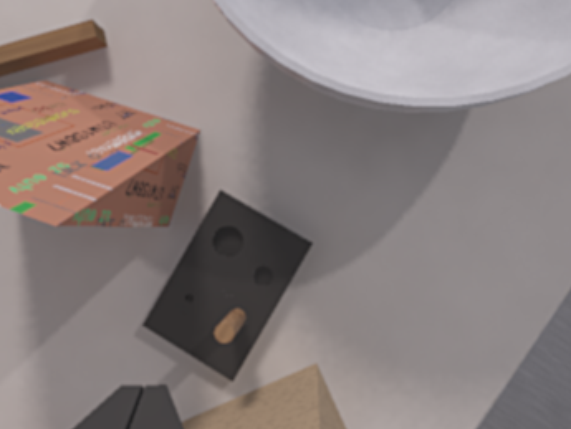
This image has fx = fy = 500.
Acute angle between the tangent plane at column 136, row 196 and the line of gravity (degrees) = 0
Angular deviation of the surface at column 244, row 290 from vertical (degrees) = 90
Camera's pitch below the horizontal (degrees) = 87
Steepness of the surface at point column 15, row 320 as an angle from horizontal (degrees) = 0
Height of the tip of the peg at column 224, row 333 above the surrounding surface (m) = 0.039
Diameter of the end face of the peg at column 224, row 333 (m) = 0.009
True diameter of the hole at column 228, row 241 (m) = 0.016
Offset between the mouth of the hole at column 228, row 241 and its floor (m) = 0.004
